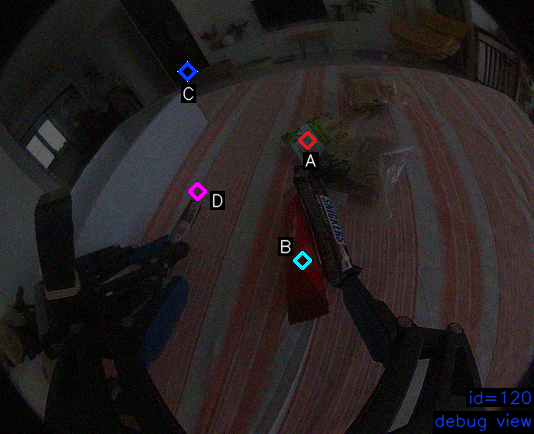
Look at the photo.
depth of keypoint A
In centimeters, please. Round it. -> 23
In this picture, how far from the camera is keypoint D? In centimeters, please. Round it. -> 28
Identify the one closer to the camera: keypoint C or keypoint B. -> keypoint B
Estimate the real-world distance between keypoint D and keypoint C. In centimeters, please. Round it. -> 336
